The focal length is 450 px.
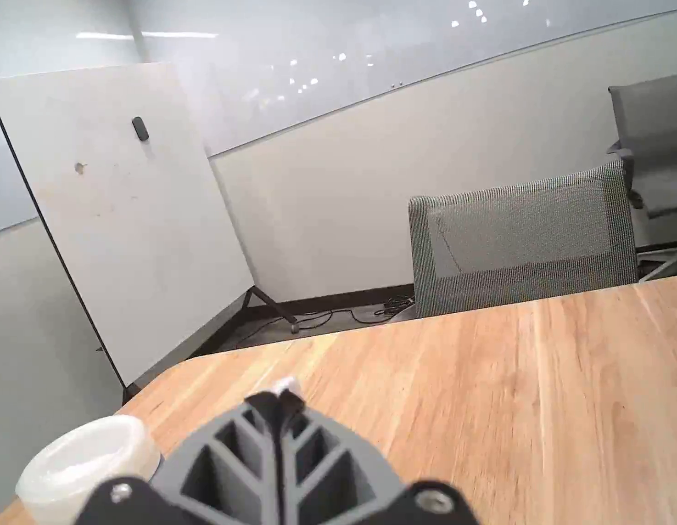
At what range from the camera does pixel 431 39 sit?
221.8 cm

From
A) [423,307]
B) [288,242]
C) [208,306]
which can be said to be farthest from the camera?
[288,242]

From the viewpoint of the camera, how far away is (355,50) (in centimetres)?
234.6

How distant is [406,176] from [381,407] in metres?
2.028

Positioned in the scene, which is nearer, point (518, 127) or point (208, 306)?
point (518, 127)

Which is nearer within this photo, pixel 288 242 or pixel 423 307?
pixel 423 307

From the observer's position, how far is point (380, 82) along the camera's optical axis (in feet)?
7.767

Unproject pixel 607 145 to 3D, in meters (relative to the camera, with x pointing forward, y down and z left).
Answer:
(2.129, -0.558, -1.286)

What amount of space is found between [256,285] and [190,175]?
2.800 feet

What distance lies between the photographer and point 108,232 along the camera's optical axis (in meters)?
1.950

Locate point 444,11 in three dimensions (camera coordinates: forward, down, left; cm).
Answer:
(215.5, -121.6, -52.8)

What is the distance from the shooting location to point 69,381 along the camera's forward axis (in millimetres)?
1887

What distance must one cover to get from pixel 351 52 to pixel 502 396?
2.204m

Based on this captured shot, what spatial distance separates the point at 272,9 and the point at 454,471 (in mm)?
2566

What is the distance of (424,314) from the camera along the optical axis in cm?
108.8

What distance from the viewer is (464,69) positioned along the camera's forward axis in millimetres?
2223

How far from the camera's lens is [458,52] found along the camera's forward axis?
2.200 m

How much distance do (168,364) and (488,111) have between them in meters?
2.064

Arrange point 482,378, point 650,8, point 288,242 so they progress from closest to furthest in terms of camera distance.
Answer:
point 482,378, point 650,8, point 288,242

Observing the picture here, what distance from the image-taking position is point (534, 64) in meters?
2.115

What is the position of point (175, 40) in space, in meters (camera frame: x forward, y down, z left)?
(2.630, -1.401, 0.988)

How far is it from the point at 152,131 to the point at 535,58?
77.08 inches

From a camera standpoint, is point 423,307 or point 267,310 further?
point 267,310
